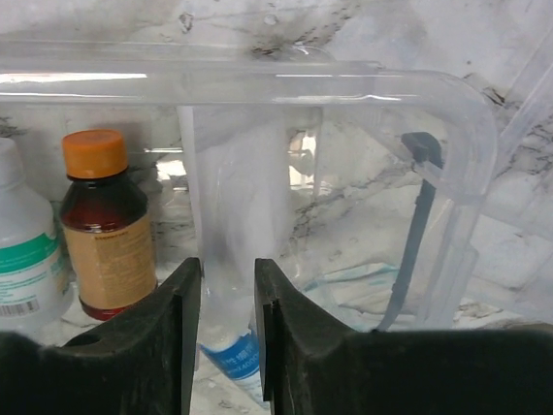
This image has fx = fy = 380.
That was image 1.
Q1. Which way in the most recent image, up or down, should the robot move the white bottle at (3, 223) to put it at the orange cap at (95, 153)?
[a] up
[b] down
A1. [a] up

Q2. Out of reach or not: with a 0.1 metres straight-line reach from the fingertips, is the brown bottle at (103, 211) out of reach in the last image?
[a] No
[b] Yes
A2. [a] No

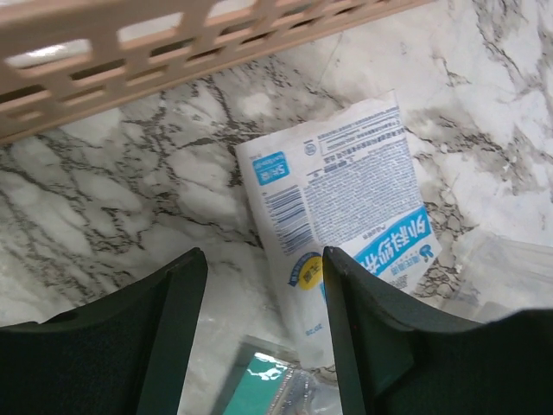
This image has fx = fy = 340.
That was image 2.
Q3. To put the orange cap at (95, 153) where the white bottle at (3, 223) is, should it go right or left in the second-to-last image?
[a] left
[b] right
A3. [a] left

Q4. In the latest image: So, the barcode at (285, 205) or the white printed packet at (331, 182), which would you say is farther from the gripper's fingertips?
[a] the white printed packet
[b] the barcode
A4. [a] the white printed packet

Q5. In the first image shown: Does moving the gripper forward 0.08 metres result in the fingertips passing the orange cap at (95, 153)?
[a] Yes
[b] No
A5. [a] Yes

